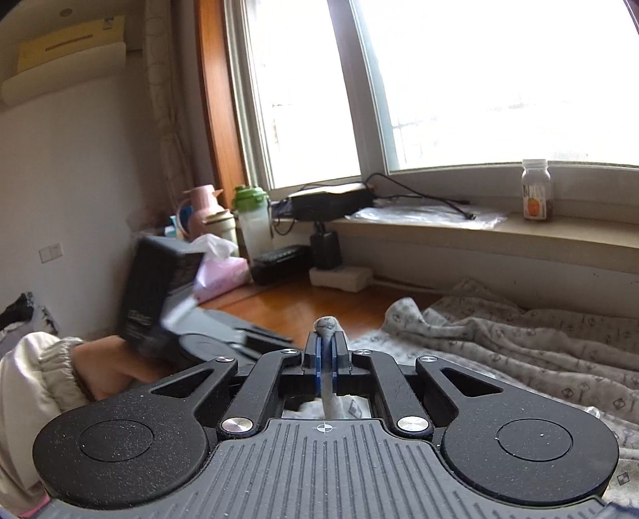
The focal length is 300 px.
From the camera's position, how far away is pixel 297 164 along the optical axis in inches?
38.00

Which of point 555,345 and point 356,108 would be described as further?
point 356,108

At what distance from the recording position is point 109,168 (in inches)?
53.64

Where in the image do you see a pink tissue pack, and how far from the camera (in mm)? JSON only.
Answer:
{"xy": [219, 276], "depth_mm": 602}

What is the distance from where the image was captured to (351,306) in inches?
18.18

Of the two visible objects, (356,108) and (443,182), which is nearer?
(443,182)

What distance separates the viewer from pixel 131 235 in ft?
4.983

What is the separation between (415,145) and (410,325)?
38.9cm

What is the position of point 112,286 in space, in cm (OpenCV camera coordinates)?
(-133.4, 11.5, 148.6)

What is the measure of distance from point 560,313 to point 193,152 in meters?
1.563

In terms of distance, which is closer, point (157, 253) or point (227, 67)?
point (157, 253)

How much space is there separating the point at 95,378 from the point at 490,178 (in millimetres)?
561

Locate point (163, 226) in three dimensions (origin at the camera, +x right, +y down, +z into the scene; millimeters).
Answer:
(-964, -239, 1538)

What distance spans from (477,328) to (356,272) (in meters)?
0.268

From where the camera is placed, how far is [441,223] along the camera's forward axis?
38.0cm

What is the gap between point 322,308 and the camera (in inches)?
18.60

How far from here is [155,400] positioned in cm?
5.9

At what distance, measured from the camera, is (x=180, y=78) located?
48.43 inches
